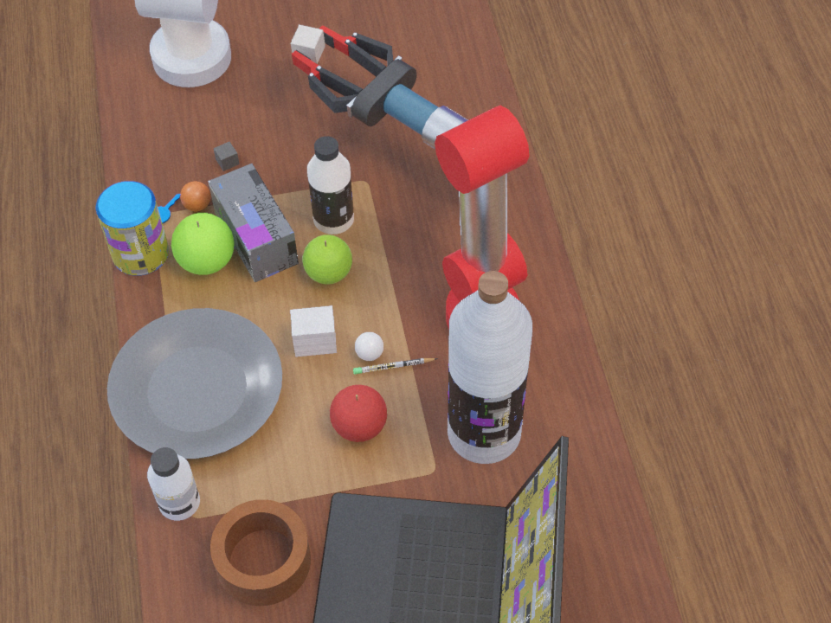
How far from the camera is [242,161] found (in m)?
1.872

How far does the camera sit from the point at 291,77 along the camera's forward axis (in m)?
1.956

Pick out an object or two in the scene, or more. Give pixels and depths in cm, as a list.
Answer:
- bottle (330, 188): 172.0 cm
- block (313, 330): 165.8 cm

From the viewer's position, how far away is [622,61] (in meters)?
3.200

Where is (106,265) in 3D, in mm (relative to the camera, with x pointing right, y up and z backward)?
(-654, 98, -2896)

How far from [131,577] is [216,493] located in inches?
39.18

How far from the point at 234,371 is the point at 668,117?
1.710m

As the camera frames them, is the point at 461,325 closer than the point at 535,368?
Yes

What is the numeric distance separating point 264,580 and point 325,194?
0.507m

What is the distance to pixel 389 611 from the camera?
1.500m

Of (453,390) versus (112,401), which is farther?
(112,401)

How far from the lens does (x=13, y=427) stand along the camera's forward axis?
8.798ft

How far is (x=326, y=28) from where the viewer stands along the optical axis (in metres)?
1.817

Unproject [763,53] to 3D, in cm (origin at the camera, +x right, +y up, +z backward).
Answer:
(81.8, 60.6, -320.9)

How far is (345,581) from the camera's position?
1520 millimetres

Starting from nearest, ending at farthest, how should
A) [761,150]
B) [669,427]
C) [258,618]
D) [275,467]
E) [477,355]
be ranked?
[477,355] < [258,618] < [275,467] < [669,427] < [761,150]

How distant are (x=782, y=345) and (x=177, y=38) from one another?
4.757 feet

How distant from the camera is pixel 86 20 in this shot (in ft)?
10.819
